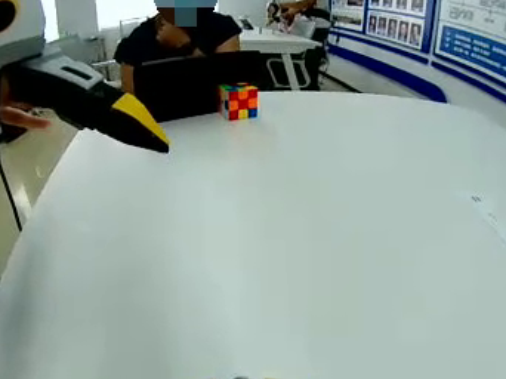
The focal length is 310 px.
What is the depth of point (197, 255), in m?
0.274
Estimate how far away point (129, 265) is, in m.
0.263
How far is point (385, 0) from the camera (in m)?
2.302
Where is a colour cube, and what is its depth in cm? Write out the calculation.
Position in the image: (238, 98)
Opposite edges: (219, 101), (258, 101)
Apparent span = 258 − 219 = 39 px
True span ≈ 6.8 cm
Depth = focal length × true span ÷ apparent span = 310 × 6.8 ÷ 39 = 54.1 cm
